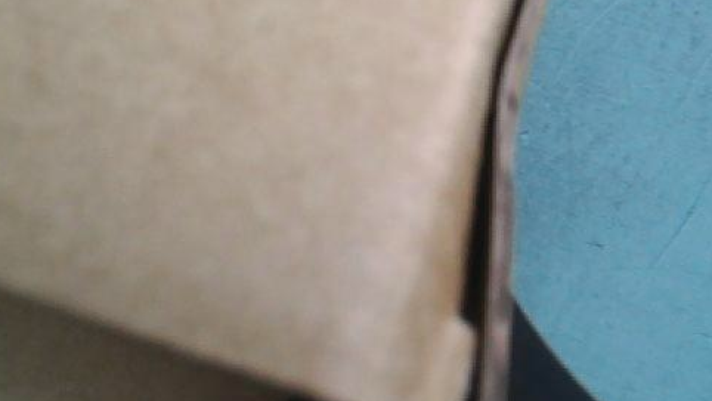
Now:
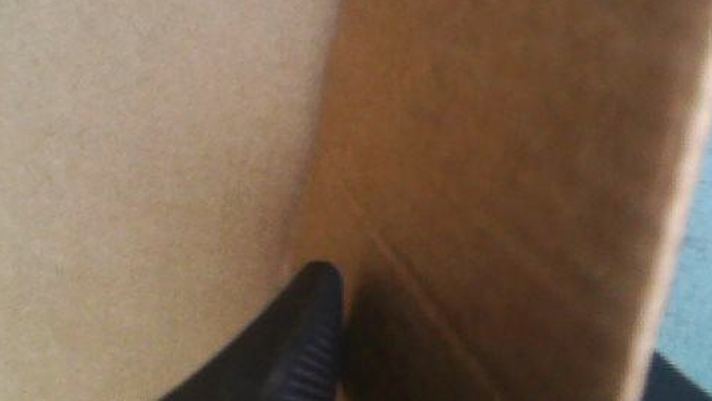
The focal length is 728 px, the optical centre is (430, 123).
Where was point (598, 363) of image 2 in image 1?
on the gripper
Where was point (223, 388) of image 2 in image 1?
on the gripper
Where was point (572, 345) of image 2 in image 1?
on the gripper
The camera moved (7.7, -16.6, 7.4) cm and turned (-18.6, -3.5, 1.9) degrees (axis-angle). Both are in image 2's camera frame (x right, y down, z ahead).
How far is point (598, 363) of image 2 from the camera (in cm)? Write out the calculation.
Match in image 1: it moves with the camera, so can't triangulate
Estimated depth ~ 7.2 cm
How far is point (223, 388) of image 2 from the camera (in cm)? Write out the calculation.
Match in image 1: it moves with the camera, so can't triangulate
Estimated depth ~ 8.1 cm
